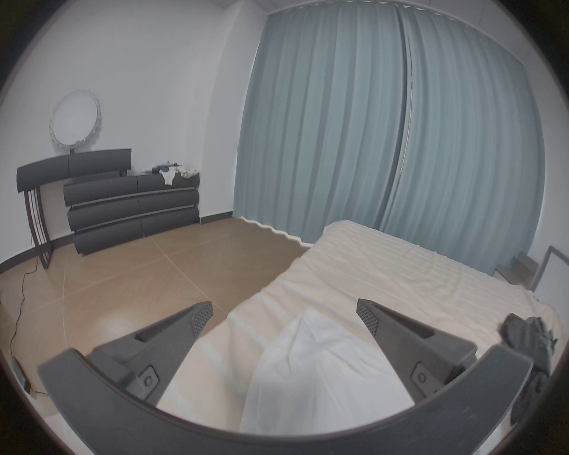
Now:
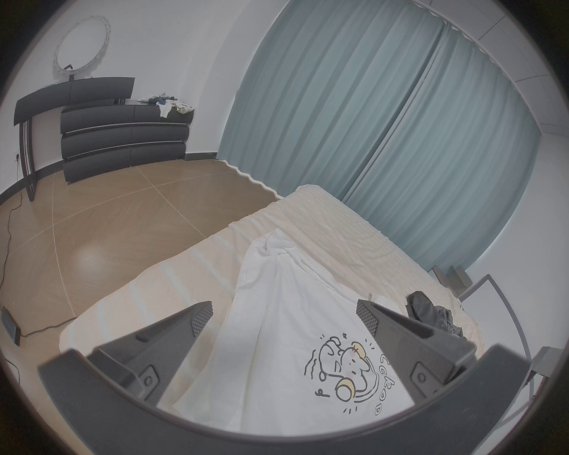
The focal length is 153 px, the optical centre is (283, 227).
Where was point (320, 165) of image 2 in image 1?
[342, 196]
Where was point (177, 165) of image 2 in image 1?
[193, 230]
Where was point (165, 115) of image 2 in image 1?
[170, 182]
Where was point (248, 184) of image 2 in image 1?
[271, 236]
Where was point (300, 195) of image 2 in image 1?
[331, 238]
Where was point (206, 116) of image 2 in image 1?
[213, 177]
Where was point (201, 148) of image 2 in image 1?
[215, 210]
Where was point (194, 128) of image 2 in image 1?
[203, 190]
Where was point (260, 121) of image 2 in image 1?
[267, 169]
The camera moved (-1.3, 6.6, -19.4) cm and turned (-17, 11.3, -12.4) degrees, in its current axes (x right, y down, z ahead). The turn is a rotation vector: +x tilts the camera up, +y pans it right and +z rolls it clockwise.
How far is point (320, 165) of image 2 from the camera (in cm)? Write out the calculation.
In image 1: (342, 196)
Lens distortion: small
Corrected for the turn = (342, 196) rotated by (17, -11.3, 12.4) degrees = (324, 159)
Parallax in y = 159 - 165 = -6 px, too small to triangulate
Depth by eye: about 139.5 cm
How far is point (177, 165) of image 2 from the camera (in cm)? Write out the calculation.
In image 1: (193, 230)
Lens distortion: too large to triangulate
Depth by eye: about 130.7 cm
